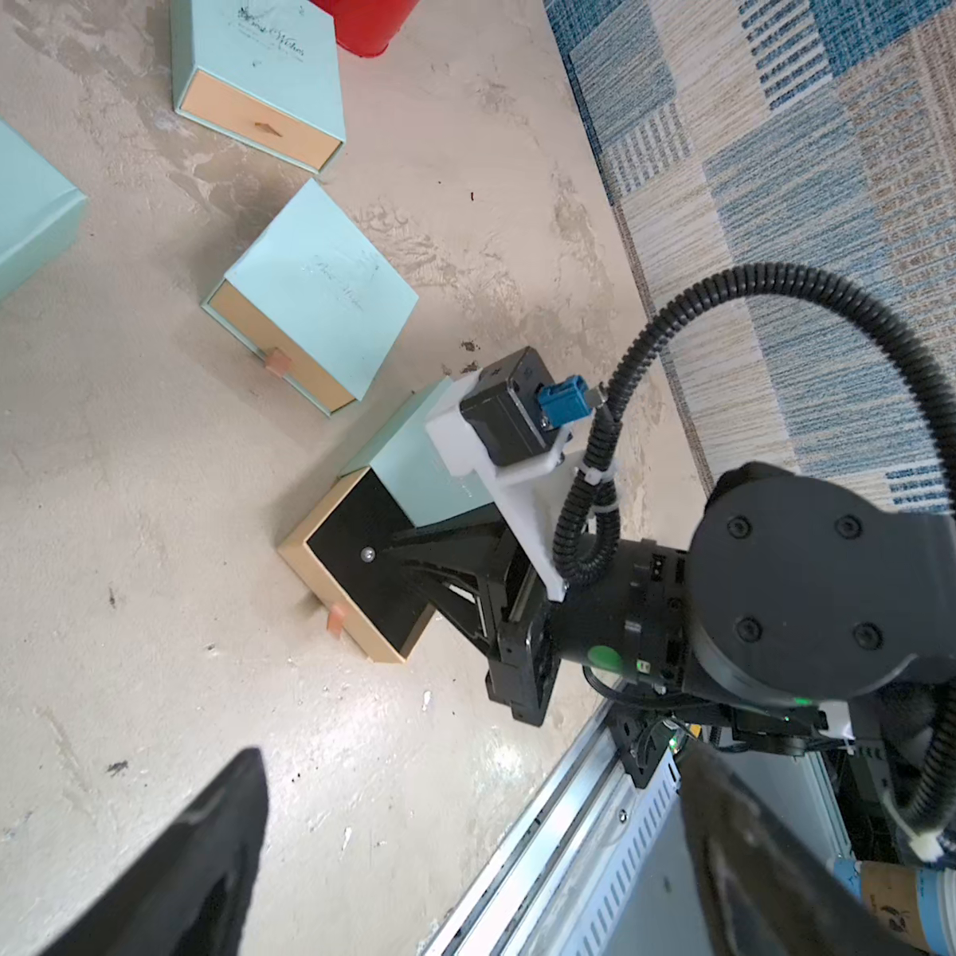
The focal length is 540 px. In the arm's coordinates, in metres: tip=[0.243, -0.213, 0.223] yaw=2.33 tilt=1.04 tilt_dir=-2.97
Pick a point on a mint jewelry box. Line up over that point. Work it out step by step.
Mint jewelry box: pixel (256, 51)
Spot straight below the gripper: (159, 705)
Offset right in the image ≈ -0.015 m (measured in the arm's xy plane; from this camera angle, the point appears right of the landing spot)
Offset up in the image ≈ 0.323 m
Image right, in the arm's axes = (cos(yaw), sin(yaw)) = (cos(2.33), sin(2.33)) = (-0.688, 0.725)
Image up, in the arm's axes = (-sin(yaw), cos(yaw)) = (-0.725, -0.688)
Move = offset right × image right + offset up × image up = -0.015 × (-0.688, 0.725) + 0.323 × (-0.725, -0.688) = (-0.224, -0.233) m
Target = tip + move = (0.243, -0.213) + (-0.224, -0.233) = (0.019, -0.446) m
Distance to move = √((-0.224)² + (-0.233)²) = 0.323 m
Lined up before moving (within 0.02 m)? 0.323 ≥ 0.02, so no
